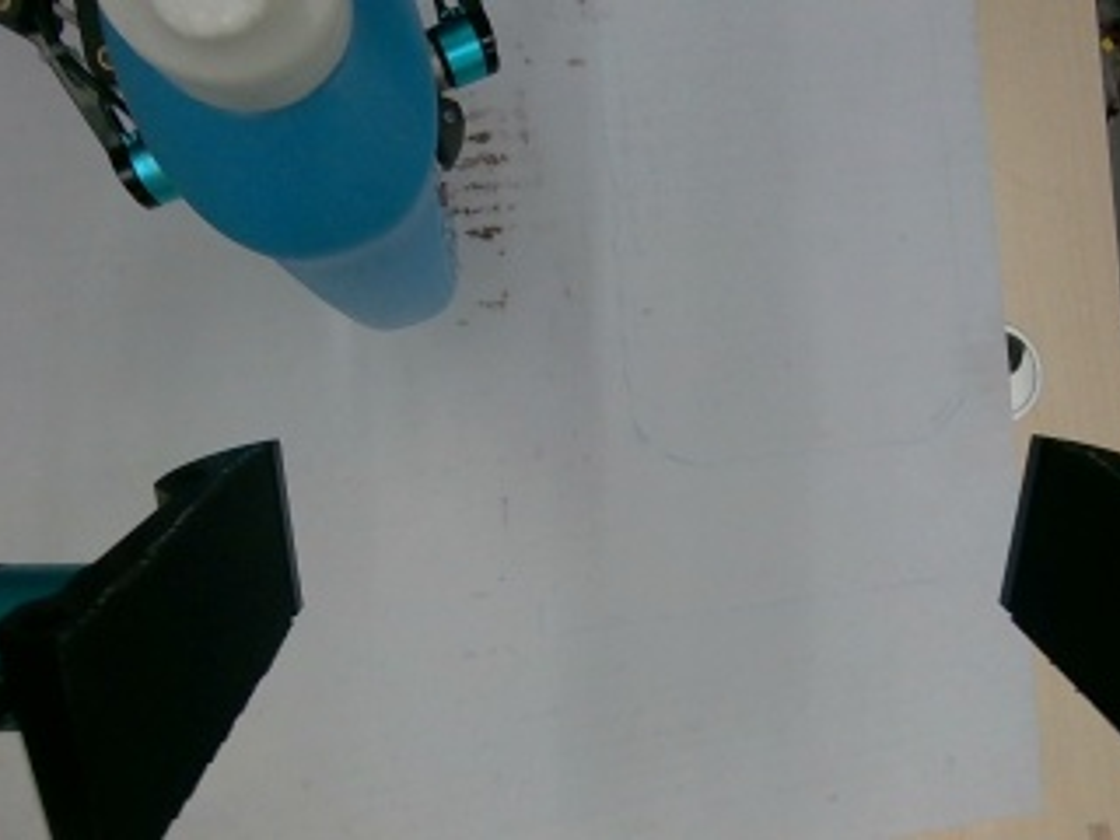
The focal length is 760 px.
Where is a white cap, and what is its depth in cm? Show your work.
Pixel: (250, 54)
Edge pixels: (145, 56), (341, 56)
Apparent size = 341 - 145 = 196 px
Physical size: about 2.7 cm
Distance = focal length * physical size / apparent size = 760 * 2.7 / 196 = 10.5 cm
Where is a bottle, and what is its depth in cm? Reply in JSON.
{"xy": [281, 89], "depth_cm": 11.4}
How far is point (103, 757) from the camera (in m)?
0.06
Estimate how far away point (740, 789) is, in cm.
35.6
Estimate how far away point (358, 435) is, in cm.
34.5
